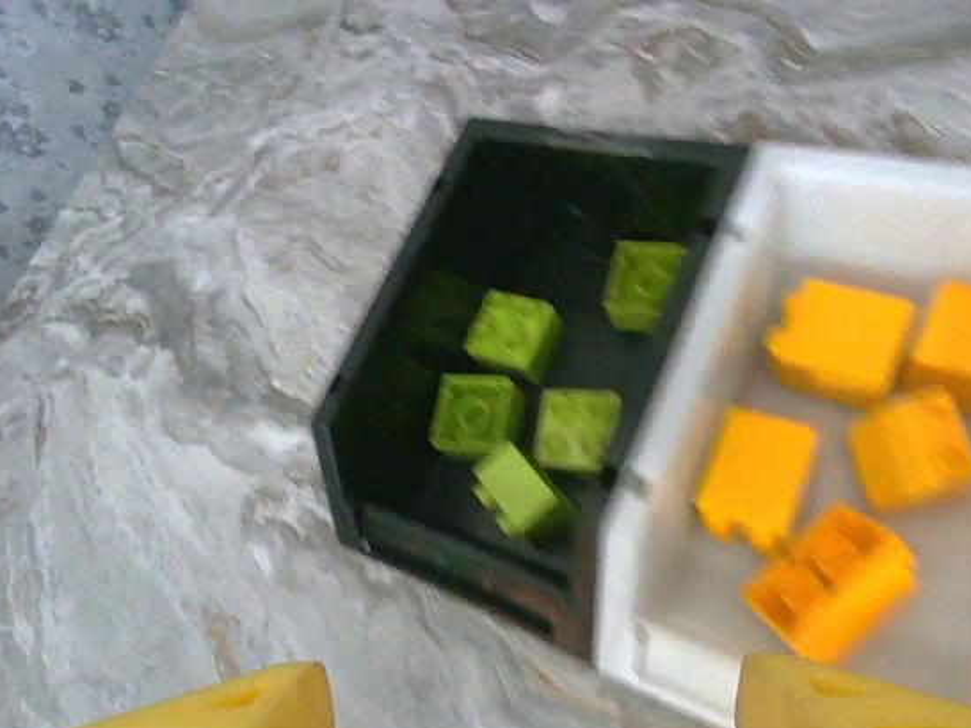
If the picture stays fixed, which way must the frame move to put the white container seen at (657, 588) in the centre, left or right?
right
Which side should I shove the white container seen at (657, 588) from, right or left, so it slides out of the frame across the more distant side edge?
right
